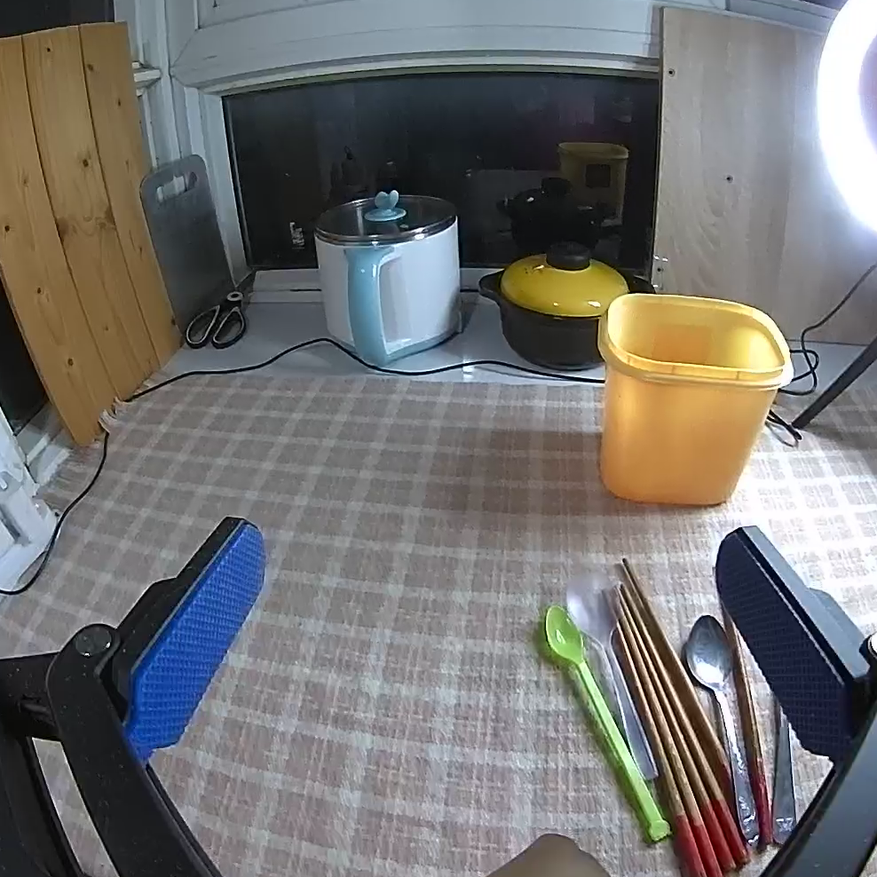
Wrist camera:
the white kettle at (x=386, y=253) width, estimated (cm) = 16
line length the green plastic spoon at (x=559, y=630) to the yellow container at (x=697, y=369) (cm) = 19
the yellow container at (x=697, y=369) camera distance (cm) = 34
